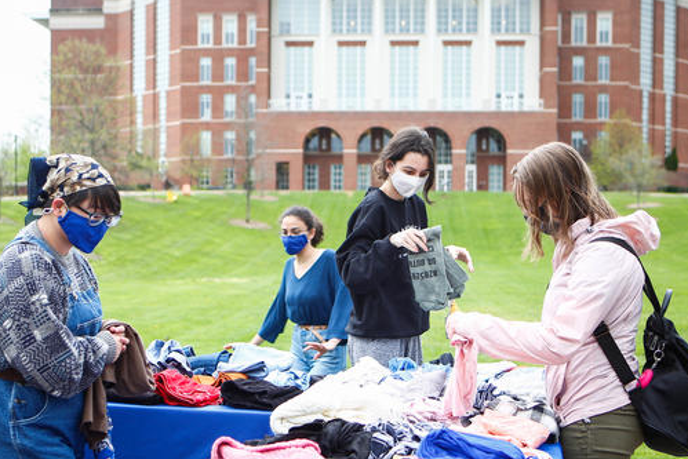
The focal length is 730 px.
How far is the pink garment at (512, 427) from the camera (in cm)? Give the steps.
Opposite edges: (472, 418), (546, 441)
Actual span ≈ 35.9 cm
Apparent span = √((546 − 472)² + (441 − 418)²) = 77 px
Distance = focal length × actual span ÷ apparent span = 730 × 35.9 ÷ 77 = 340.4 cm
